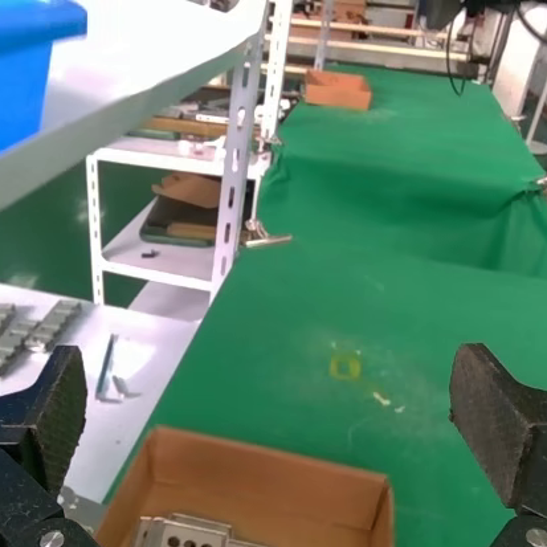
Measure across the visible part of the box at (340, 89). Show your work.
True size ≈ 17.8 cm
Edges: (305, 85), (371, 94)
Size in pixels = √((371 - 305)² + (94 - 85)²) = 67 px
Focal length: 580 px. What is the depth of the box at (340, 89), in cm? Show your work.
Distance = focal length · true size / size in pixels = 580 · 17.8 / 67 = 154.1 cm
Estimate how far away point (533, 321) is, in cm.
69.6
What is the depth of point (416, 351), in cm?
62.5
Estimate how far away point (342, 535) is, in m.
0.42
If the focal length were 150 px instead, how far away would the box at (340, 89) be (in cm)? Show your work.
Distance = focal length · true size / size in pixels = 150 · 17.8 / 67 = 39.9 cm
